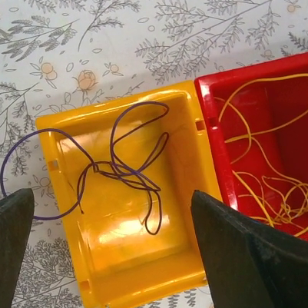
The range from the camera to the red bin at (x=295, y=147) is 31.1 cm.
The estimated distance from the spot at pixel (x=204, y=303) to the spot at pixel (x=134, y=8) is 30.7 cm.
Seen from the camera, the spot at pixel (x=204, y=303) lies at a depth of 31.6 cm.
The estimated depth of the spot at pixel (x=175, y=299) from the camera is 30.7 cm.
